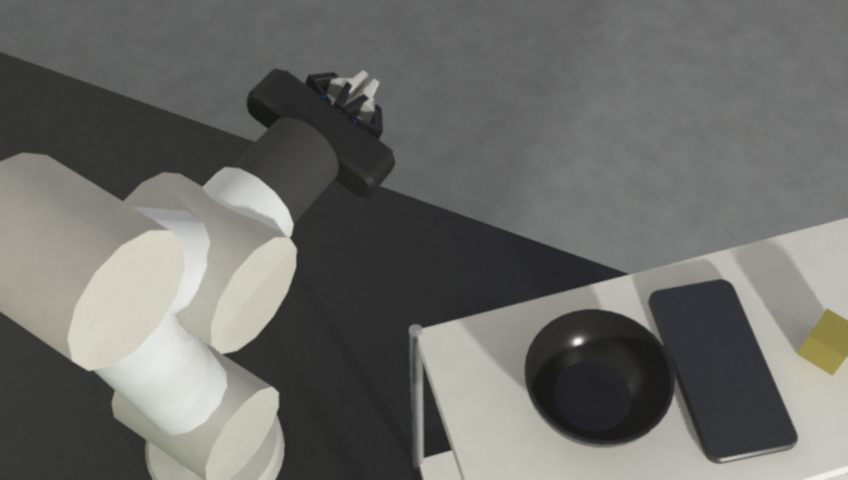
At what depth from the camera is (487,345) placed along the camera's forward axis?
0.79 metres

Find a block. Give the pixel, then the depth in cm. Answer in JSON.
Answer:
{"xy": [827, 343], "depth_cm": 75.7}

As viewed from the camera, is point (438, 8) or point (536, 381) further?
point (438, 8)

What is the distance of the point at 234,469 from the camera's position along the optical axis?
95.1cm

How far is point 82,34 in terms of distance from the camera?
2.67 m

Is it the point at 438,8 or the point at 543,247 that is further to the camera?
the point at 438,8

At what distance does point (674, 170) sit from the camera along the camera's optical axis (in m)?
2.42

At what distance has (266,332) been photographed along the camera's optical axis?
1125 millimetres

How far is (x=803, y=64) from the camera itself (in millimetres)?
2606

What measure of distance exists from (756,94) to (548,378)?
1989 millimetres

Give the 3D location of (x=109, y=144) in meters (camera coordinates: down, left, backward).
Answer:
(-0.120, 0.395, -1.273)

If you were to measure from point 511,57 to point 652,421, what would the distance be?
199.1cm

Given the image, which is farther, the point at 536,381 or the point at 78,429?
the point at 78,429

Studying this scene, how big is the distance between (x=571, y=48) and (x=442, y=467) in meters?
1.81

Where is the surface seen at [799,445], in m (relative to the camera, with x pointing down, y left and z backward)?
(0.151, -0.275, -0.744)

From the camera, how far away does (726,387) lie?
0.76m

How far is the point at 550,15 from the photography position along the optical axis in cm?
270.6

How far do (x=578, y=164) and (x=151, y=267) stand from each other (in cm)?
186.3
